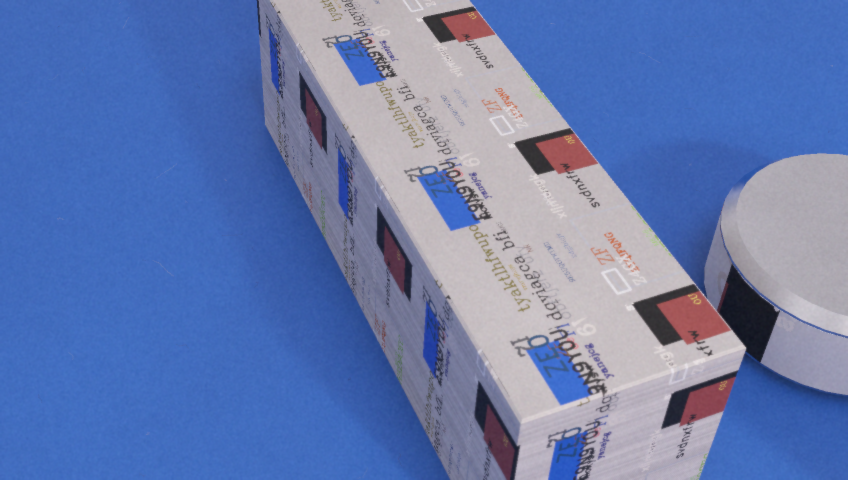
**From the camera, how far is the spot at pixel (750, 354) (meters)?**
0.379

**Calculate the distance from the spot at pixel (338, 113) to the spot at pixel (809, 434). In meters, please.**
0.175

**the depth at the spot at pixel (511, 214) (meters)?**
0.329

**Tell me the distance from the viewpoint to the spot at pixel (449, 459). In meters, please.**
0.342

**Work out how far the spot at pixel (757, 177) is from the camera's viewpoint. In meters, please.**
0.395

**Depth to the spot at pixel (38, 433), please. In meters, please.**
0.353

**distance camera the spot at pixel (338, 113)
In meters, please.**
0.359

